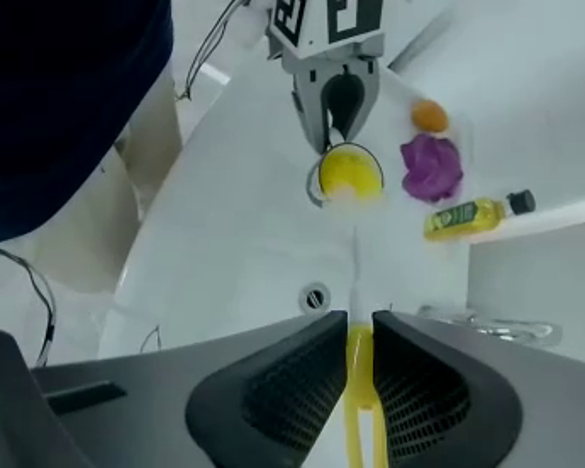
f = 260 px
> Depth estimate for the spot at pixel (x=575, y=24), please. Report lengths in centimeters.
around 20.8 centimeters
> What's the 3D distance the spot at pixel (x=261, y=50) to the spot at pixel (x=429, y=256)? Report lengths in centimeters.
around 54.6 centimeters
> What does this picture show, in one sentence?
A dark gripper holds a yellow-handled utensil over a white surface with a drain, while another gripper holds a cup with yellow contents near an egg-like object, a crumpled purple item and a small bottle of yellow liquid.
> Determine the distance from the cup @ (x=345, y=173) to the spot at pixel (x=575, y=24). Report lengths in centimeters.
around 65.2 centimeters
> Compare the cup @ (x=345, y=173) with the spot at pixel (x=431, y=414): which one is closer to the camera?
the spot at pixel (x=431, y=414)
